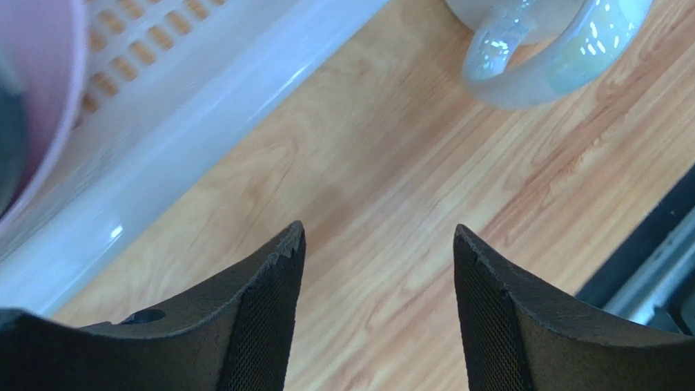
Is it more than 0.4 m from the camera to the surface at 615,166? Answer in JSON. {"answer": false}
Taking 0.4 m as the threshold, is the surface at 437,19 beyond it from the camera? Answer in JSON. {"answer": false}
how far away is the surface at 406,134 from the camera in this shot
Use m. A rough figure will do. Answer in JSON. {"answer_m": 0.22}
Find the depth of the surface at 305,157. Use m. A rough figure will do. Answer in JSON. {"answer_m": 0.21}
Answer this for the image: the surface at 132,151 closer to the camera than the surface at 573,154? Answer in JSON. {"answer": true}
